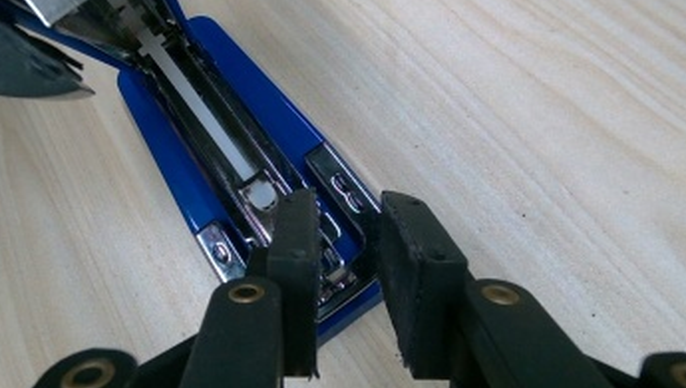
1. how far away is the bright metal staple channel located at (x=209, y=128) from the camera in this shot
13.9 cm.
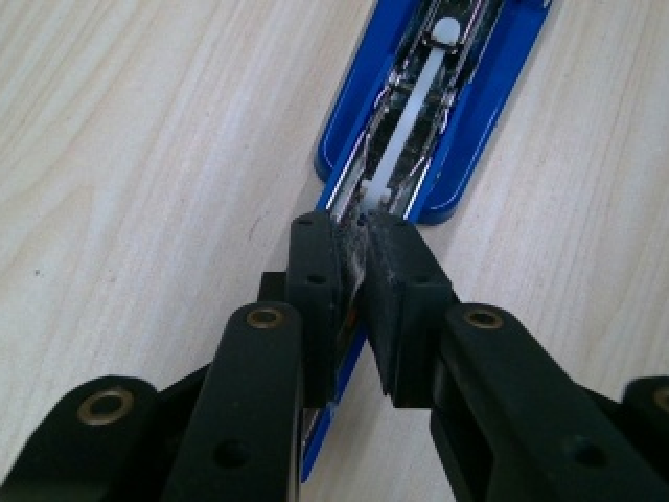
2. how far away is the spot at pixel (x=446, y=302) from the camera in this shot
7.9 cm.
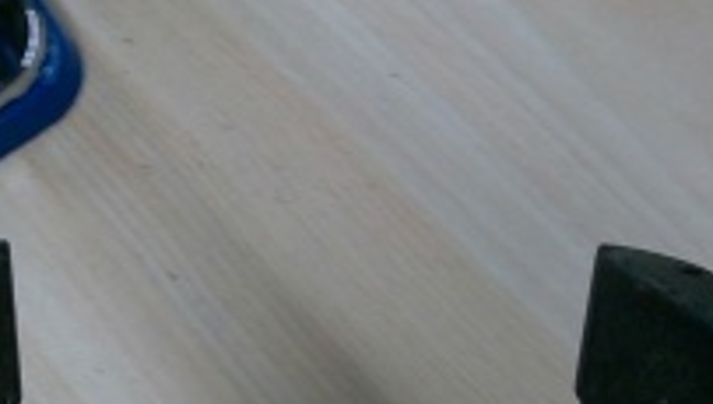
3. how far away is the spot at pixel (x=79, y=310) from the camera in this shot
16.0 cm.
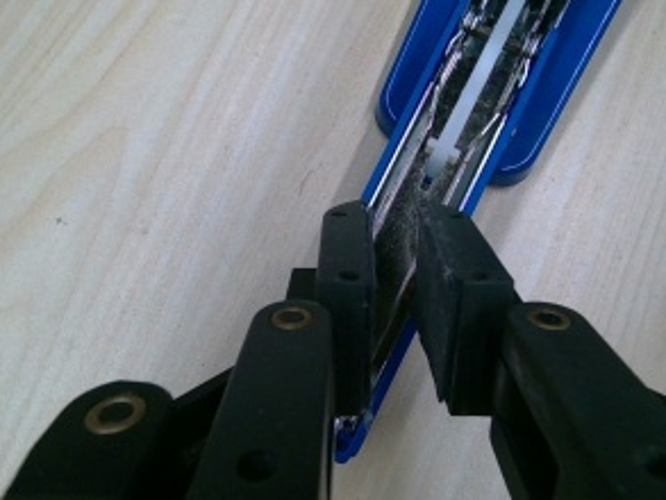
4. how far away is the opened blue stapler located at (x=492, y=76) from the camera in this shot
12.0 cm.
